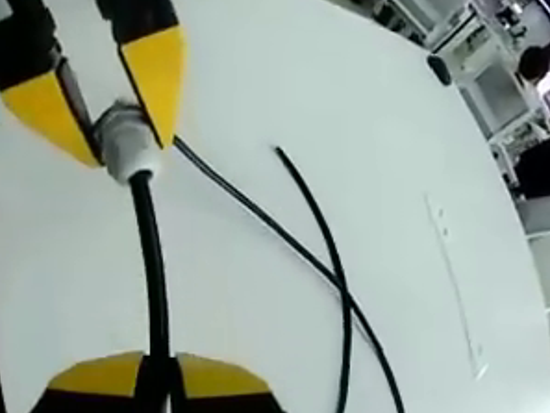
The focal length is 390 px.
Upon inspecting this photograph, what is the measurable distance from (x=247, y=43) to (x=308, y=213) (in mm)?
236

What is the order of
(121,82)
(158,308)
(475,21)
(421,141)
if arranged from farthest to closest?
(475,21) > (421,141) > (121,82) > (158,308)

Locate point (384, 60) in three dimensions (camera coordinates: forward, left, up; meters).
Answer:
(0.754, -0.241, 0.291)

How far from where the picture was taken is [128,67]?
0.109 meters

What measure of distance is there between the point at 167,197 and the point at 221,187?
5.4cm

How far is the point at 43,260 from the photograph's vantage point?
22.0 cm

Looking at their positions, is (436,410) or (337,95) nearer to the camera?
(436,410)

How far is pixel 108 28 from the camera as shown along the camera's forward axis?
0.341 metres

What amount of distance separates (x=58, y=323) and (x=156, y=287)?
0.146 meters

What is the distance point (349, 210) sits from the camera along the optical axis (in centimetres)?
43.8

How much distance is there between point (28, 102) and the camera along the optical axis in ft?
0.331

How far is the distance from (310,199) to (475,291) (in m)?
0.377

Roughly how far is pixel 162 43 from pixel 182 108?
252 mm

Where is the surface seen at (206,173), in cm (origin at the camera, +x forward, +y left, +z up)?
(33.6, 5.9, 2.9)

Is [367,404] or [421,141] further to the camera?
[421,141]

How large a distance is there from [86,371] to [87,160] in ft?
0.243

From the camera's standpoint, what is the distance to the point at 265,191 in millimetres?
370

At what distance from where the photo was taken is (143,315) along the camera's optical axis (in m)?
0.249

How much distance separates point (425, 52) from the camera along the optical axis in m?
1.032

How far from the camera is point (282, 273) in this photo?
34.1 cm

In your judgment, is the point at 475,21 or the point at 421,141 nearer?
the point at 421,141

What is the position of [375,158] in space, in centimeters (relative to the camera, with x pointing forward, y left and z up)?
(53.0, -14.1, 6.4)

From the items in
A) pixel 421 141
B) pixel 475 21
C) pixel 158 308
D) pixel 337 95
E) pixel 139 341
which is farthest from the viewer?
pixel 475 21
